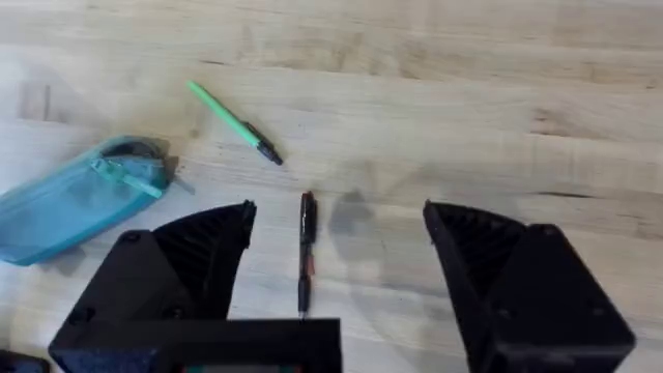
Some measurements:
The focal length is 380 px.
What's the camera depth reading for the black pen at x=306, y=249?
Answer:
Approximately 41.3 centimeters.
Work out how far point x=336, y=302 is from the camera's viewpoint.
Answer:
Approximately 41.2 centimeters.
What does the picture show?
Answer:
It shows a black gripper above a pale wooden table with two pens and a teal case on it.
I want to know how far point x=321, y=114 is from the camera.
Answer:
Approximately 42.0 centimeters.
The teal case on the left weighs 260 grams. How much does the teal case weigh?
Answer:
The teal case weighs 260 grams.
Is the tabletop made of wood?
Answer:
Yes, the surface has a visible wood grain.
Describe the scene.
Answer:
A gripper with two black fingers is over a light wooden surface. A dark pen lies between the fingers, and a green pen with a dark end lies farther up. A teal pouch-like case sits at the left edge.
